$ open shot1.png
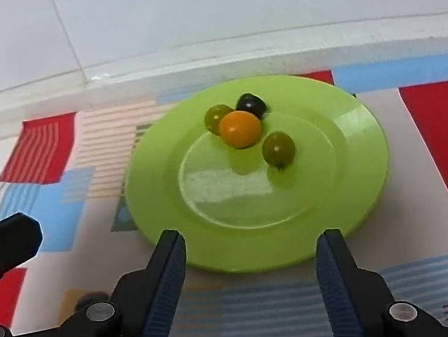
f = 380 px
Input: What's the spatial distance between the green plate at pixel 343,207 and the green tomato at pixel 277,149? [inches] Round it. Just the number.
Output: 3
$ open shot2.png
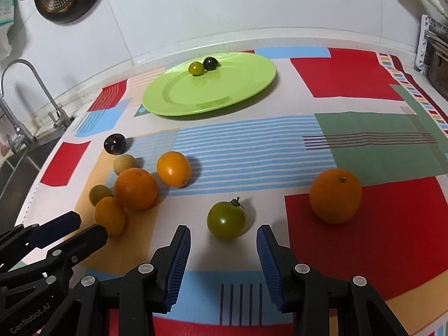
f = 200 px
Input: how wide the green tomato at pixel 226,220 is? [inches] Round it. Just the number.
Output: 1
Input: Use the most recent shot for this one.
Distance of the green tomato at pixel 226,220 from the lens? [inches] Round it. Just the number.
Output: 5
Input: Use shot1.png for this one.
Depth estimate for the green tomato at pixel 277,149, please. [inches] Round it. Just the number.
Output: 12
